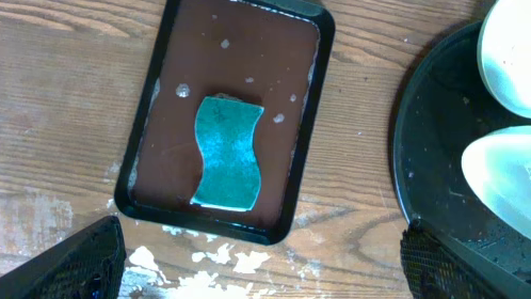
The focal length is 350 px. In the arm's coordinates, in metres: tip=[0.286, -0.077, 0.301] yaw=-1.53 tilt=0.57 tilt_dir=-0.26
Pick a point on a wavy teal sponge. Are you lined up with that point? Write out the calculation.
Wavy teal sponge: pixel (230, 155)
Going straight down, the gripper lands at: (213, 167)
Offset right in the image ≈ 0.019 m
Offset up in the image ≈ 0.014 m
Image right, in the arm's axes = (cos(yaw), sin(yaw)) = (cos(-1.53), sin(-1.53)) = (0.041, -0.999)
Image up, in the arm's axes = (-sin(yaw), cos(yaw)) = (0.999, 0.041)
Move = offset right * image right + offset up * image up = 0.019 * (0.041, -0.999) + 0.014 * (0.999, 0.041) = (0.015, -0.018) m
New position = tip + move = (0.286, -0.077) + (0.015, -0.018) = (0.301, -0.095) m
Distance to move = sqrt(0.015^2 + (-0.018)^2) = 0.023 m
Lined up (within 0.02 m)? 0.023 >= 0.02, so no
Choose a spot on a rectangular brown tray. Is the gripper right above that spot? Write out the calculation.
Rectangular brown tray: pixel (166, 72)
Going straight down, the gripper lands at: (213, 167)
Offset right in the image ≈ -0.055 m
Offset up in the image ≈ 0.106 m
Image right, in the arm's axes = (cos(yaw), sin(yaw)) = (cos(-1.53), sin(-1.53)) = (0.041, -0.999)
Image up, in the arm's axes = (-sin(yaw), cos(yaw)) = (0.999, 0.041)
Move = offset right * image right + offset up * image up = -0.055 * (0.041, -0.999) + 0.106 * (0.999, 0.041) = (0.104, 0.059) m
New position = tip + move = (0.286, -0.077) + (0.104, 0.059) = (0.390, -0.018) m
Distance to move = sqrt(0.104^2 + 0.059^2) = 0.120 m
Lined up (within 0.02 m)? 0.120 >= 0.02, so no
